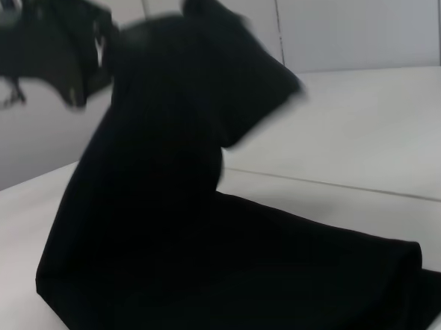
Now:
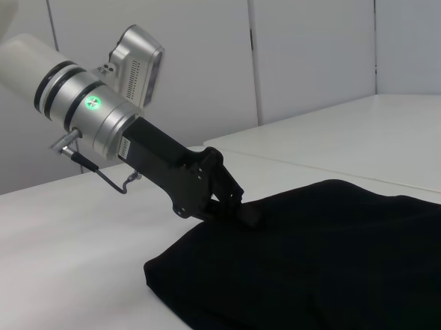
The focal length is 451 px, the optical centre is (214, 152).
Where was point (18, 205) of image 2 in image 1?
out of view
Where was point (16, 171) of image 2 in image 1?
out of view
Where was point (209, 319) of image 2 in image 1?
out of view
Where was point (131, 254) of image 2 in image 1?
[17, 296]
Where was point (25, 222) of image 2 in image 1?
out of view
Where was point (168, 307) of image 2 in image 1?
out of view
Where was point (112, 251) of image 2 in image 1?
out of view
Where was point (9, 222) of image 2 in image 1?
out of view
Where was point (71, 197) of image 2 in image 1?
out of view
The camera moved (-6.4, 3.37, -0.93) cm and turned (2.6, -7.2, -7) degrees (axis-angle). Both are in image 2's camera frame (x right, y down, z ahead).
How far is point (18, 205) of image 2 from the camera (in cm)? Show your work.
Same point in image 1: out of view, so can't triangulate
Depth by eye ≈ 67.6 cm
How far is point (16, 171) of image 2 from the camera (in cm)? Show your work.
Same point in image 1: out of view, so can't triangulate
Depth by eye ≈ 84.6 cm
